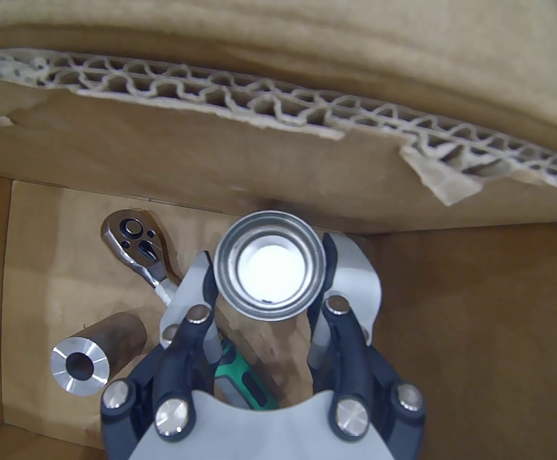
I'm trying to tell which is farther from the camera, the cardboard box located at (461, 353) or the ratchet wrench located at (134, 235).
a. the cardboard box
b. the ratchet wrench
b. the ratchet wrench
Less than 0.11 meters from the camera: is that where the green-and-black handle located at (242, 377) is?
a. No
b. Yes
a. No
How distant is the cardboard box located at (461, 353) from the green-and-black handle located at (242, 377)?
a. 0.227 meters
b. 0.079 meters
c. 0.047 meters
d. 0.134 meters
d. 0.134 meters
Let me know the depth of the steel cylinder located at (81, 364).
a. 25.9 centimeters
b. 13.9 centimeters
b. 13.9 centimeters
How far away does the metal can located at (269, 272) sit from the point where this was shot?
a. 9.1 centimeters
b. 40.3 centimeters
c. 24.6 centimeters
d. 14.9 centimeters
a. 9.1 centimeters
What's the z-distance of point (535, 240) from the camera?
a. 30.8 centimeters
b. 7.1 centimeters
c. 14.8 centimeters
b. 7.1 centimeters
